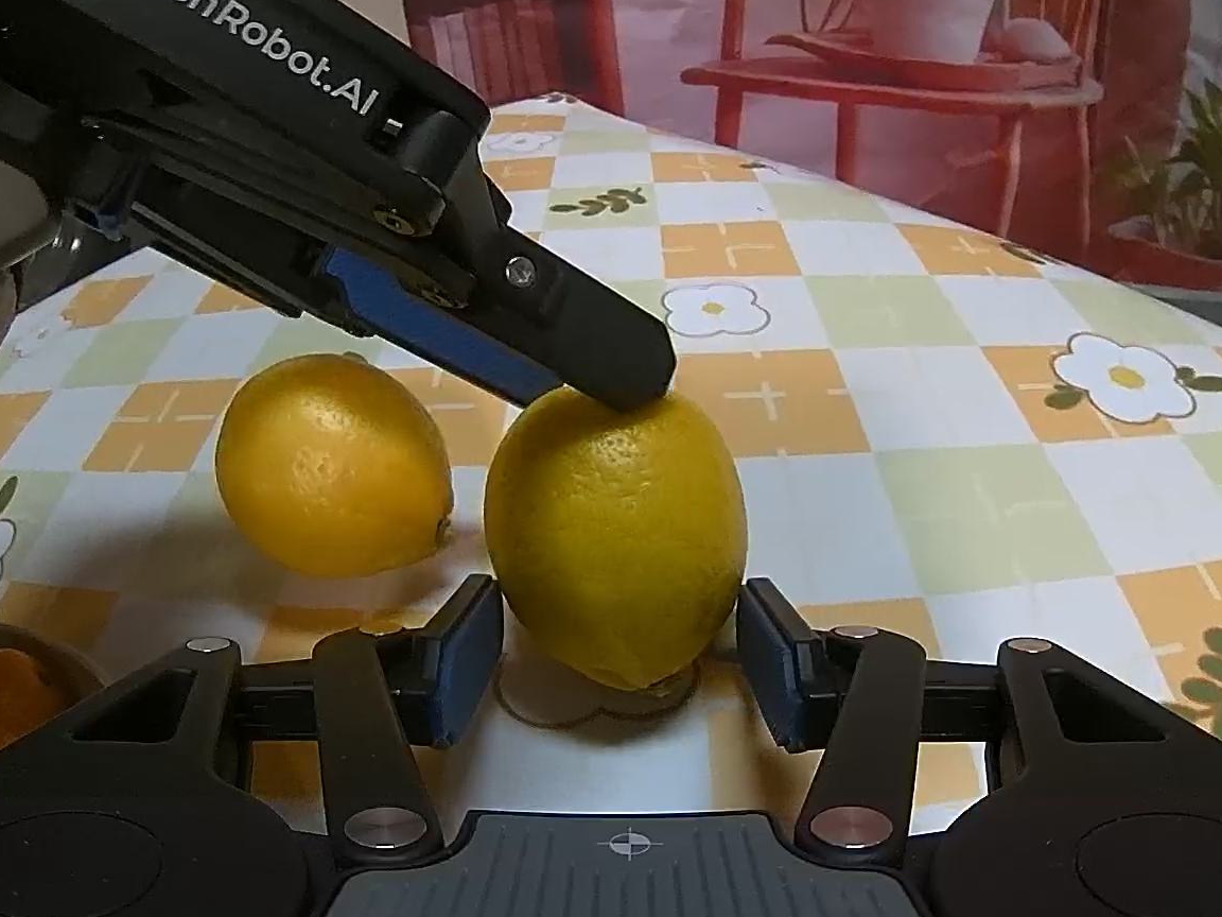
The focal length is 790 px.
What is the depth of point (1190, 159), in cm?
71.9
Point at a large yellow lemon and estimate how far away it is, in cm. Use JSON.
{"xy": [612, 518], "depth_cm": 12.7}
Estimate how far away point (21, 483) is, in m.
0.241
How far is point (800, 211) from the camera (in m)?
0.362
